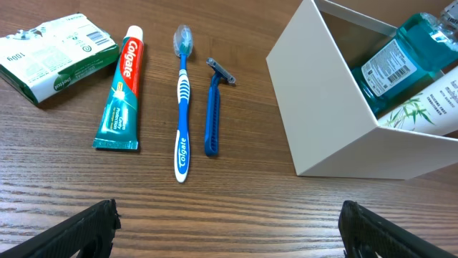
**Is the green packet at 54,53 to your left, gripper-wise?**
yes

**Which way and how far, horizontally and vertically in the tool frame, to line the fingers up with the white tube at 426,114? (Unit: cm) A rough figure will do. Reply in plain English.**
To center the white tube at 426,114 on the tool axis, the gripper moves 21 centimeters to the right and 2 centimeters down.

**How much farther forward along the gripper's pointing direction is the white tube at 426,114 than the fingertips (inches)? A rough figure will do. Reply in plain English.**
Along the tool axis, the white tube at 426,114 sits beyond the tool tip by 6 inches.

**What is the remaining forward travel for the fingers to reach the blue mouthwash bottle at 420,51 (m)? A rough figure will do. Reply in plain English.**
The along-axis distance from the fingertips to the blue mouthwash bottle at 420,51 works out to 0.22 meters.

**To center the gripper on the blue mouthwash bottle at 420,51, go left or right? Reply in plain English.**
Relative to the end effector, the blue mouthwash bottle at 420,51 falls on the right.

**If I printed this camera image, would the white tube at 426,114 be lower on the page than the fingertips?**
No.

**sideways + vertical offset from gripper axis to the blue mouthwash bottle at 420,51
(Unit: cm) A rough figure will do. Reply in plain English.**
The alignment correction needed for the blue mouthwash bottle at 420,51 in the tool frame is 23 centimeters to the right and 4 centimeters up.

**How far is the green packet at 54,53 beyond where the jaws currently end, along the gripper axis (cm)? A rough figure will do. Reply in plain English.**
Moving straight along its axis, the tool tip reaches the level of the green packet at 54,53 after 13 centimeters.

